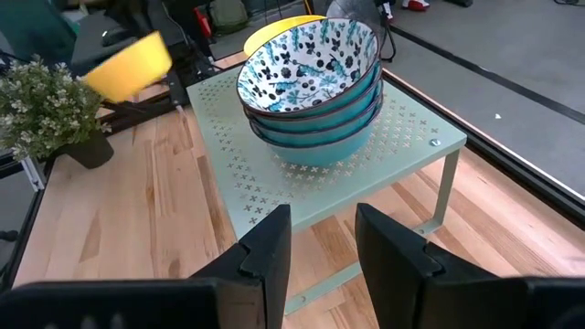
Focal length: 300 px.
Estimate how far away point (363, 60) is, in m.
0.251
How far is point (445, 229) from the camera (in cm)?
37.6
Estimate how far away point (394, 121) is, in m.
0.310
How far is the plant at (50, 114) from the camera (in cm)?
54.9
